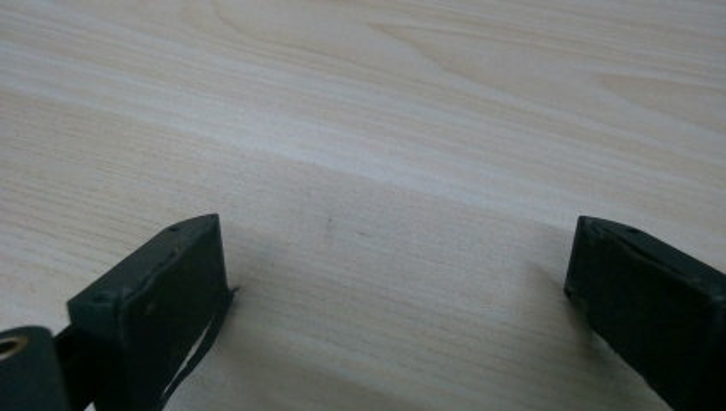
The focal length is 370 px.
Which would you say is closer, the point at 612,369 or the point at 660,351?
the point at 660,351

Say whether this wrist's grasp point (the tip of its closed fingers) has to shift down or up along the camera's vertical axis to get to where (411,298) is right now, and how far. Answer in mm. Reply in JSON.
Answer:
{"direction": "down", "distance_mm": 20}

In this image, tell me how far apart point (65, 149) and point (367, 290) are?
0.11m

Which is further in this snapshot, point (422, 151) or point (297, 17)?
point (297, 17)

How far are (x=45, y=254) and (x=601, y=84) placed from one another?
19.5cm

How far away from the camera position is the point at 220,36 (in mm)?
146

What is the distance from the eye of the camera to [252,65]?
0.14 m

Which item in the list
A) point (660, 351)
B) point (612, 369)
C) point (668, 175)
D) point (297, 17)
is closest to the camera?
point (660, 351)

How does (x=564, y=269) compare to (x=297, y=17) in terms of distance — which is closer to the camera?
(x=564, y=269)

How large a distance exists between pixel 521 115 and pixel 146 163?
13.0 centimetres

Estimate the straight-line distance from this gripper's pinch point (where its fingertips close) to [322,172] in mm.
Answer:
30

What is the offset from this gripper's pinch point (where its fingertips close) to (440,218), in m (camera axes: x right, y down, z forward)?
(0.016, -0.002, 0.004)

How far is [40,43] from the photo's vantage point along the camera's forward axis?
14.5 centimetres

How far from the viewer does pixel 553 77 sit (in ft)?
0.46

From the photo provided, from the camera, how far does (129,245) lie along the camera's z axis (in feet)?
0.37

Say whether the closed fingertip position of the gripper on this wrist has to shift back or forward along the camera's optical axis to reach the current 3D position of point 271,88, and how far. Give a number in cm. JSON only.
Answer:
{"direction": "forward", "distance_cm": 2.4}

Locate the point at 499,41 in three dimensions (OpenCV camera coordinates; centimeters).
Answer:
(5.4, -6.4, 14.6)

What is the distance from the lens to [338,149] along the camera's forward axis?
4.96 inches

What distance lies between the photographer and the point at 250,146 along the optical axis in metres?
0.13

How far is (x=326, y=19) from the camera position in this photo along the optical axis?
0.15 meters

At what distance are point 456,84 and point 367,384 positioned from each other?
0.345 feet

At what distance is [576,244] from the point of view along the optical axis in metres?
0.09

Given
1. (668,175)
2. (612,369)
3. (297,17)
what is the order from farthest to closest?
(297,17) > (668,175) > (612,369)

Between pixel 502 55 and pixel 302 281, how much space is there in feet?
0.37

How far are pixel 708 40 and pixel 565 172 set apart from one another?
91mm

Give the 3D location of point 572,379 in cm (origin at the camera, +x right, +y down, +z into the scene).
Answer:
(5.5, 4.6, 9.7)

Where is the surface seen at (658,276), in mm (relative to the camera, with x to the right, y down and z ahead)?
(52, 13, 65)
